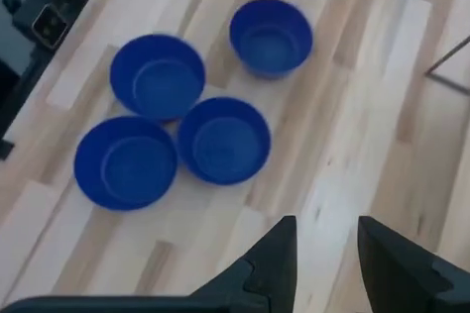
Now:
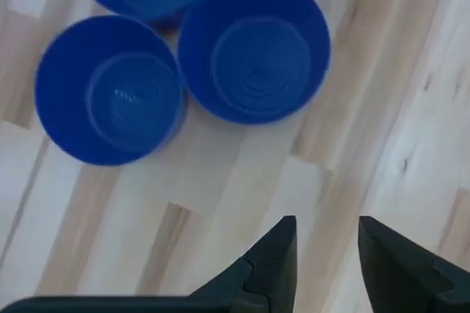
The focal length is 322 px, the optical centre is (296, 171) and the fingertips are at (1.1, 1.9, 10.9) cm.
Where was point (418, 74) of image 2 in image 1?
[324, 156]
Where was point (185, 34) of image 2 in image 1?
[181, 127]
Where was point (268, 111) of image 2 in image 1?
[231, 176]
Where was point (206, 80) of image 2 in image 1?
[191, 155]
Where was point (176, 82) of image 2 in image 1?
[171, 157]
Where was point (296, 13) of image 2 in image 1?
[250, 117]
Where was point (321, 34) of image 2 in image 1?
[266, 131]
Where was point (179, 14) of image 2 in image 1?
[179, 116]
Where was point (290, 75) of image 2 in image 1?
[245, 154]
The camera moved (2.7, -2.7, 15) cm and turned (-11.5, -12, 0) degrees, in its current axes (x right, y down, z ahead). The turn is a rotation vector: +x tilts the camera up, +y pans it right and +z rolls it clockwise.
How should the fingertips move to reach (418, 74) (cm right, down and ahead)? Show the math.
In image 1: (324, 156)
Lens distortion: small, but the parallax is too slight for a reliable depth
Estimated depth ≈ 28.2 cm
Right of the camera = (x - centre x) × depth / focal length = (418 - 296) × 28.2 / 322 = 10.7 cm
Down from the camera = (y - centre y) × depth / focal length = (74 - 171) × 28.2 / 322 = -8.5 cm
From the fingertips = (right, down, depth) - fingertips = (10.7, -8.5, 28.2) - (1.1, 1.9, 10.9) = (9.6, -10.4, 17.3) cm
Between the fingers? no
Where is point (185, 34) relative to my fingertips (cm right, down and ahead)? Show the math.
In image 1: (181, 127)
Lens distortion: small
Corrected for the turn = (181, 127) rotated by (11.5, 12, 0) degrees = (249, 62)
Disparity in x = 249 - 185 = 64 px
Pixels from centre = 249 - 296 = -47 px
Depth = (focal length × move right - pixels from centre × move ahead) / disparity = (322 × 2.7 - (-47) × 15) / 64 = (869.4 - (-705)) / 64 = 1574.4 / 64 = 24.6 cm
Right of the camera = (x - centre x) × depth / focal length = (185 - 296) × 24.6 / 322 = -8.5 cm
Down from the camera = (y - centre y) × depth / focal length = (34 - 171) × 24.6 / 322 = -10.5 cm
From the fingertips = (right, down, depth) - fingertips = (-8.5, -10.5, 24.6) - (1.1, 1.9, 10.9) = (-9.6, -12.4, 13.7) cm
Between the fingers? no
